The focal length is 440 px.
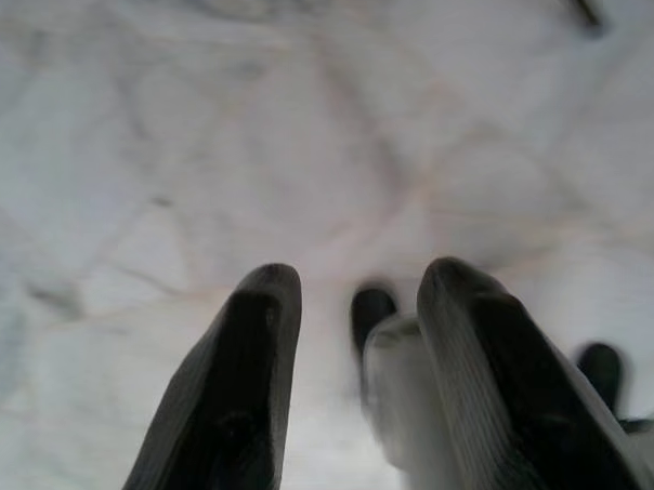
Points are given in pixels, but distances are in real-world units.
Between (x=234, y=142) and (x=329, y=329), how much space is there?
346 millimetres

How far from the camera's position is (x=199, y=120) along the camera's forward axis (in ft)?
2.440

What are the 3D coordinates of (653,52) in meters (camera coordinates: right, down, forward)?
(0.523, -0.309, 0.692)

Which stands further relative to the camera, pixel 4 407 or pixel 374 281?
pixel 4 407

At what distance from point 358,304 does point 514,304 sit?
545 mm

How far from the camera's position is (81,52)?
788mm

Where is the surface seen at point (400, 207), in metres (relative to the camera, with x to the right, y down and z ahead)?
(0.111, -0.056, 0.655)

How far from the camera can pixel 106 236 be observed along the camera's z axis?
2.452 ft

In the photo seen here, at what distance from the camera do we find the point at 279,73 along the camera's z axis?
0.733 metres

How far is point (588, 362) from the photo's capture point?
1.955 feet

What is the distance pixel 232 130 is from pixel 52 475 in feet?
2.136

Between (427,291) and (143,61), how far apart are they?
0.823 meters

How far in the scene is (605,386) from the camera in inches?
22.79

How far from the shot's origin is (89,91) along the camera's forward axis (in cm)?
77.9

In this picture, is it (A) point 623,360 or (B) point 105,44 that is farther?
(B) point 105,44

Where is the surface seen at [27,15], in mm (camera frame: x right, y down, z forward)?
(-550, -423, 809)

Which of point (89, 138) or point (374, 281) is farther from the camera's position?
point (89, 138)

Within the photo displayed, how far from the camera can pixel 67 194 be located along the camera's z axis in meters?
0.768

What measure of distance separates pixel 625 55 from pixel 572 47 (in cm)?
8.4

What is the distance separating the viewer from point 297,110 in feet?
2.365

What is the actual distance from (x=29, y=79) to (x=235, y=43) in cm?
39.1
